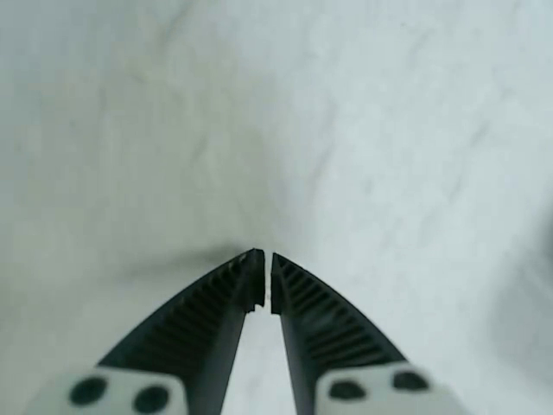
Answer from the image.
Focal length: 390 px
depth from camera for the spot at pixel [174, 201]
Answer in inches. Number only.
4.7
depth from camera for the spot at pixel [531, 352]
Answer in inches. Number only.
5.6
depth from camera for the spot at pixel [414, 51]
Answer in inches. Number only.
4.9
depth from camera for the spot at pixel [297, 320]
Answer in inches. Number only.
3.7
